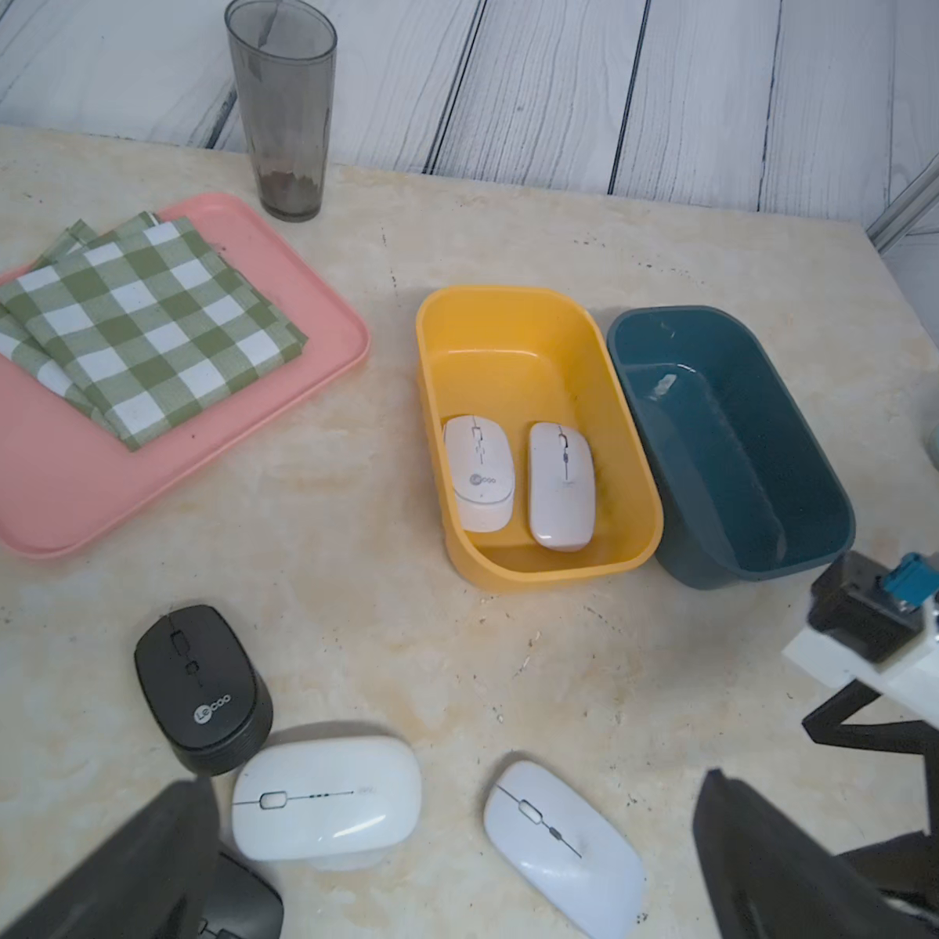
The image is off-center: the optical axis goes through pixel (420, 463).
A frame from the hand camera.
Operator: Starting at the gripper's fingertips, how far do you go along each camera axis (x forward, y right, z down) to get to the glossy white mouse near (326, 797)? Answer in meters as x, y, z.
Robot: (0.210, -0.065, 0.115)
